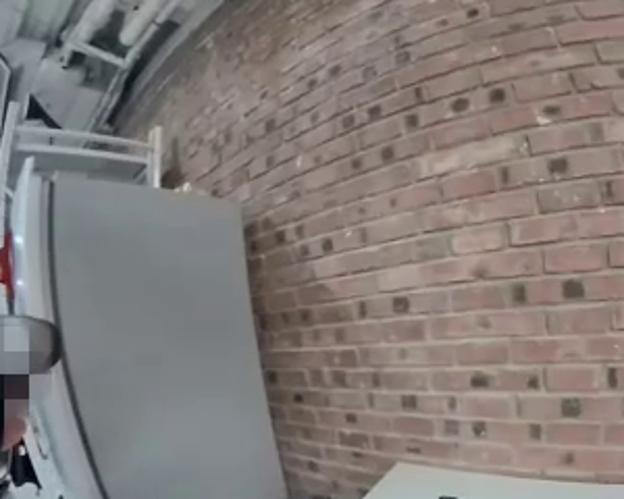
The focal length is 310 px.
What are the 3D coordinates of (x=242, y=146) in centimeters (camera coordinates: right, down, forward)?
(-22.6, -33.4, 106.5)

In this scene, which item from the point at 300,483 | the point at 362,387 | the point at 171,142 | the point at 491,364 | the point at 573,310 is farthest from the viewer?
the point at 171,142

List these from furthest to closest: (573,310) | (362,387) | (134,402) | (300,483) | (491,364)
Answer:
(300,483) > (362,387) > (134,402) > (491,364) > (573,310)

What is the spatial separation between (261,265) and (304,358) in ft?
1.020

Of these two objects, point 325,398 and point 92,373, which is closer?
point 92,373

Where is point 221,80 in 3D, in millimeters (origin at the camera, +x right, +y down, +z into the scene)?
(-344, -636, 1195)

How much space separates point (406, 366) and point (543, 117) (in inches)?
23.30

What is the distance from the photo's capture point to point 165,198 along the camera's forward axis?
0.762 metres

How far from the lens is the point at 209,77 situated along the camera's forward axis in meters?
1.258

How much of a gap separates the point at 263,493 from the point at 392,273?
708mm

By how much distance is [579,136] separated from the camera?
0.466 m

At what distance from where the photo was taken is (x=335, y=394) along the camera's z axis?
76.1cm

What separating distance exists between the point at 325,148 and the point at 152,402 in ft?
2.366

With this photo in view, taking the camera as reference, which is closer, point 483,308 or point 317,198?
point 483,308

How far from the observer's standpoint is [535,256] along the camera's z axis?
49.6cm

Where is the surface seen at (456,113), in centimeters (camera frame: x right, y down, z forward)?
(28.4, -30.0, 62.5)

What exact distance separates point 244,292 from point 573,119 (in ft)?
2.795

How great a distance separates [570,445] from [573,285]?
12.57 inches

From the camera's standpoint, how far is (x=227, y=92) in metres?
1.154

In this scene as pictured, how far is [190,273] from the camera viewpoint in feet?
2.513

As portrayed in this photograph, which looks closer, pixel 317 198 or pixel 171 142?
pixel 317 198

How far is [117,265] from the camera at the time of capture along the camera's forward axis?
64.2 cm

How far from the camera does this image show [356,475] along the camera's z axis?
2.293 ft
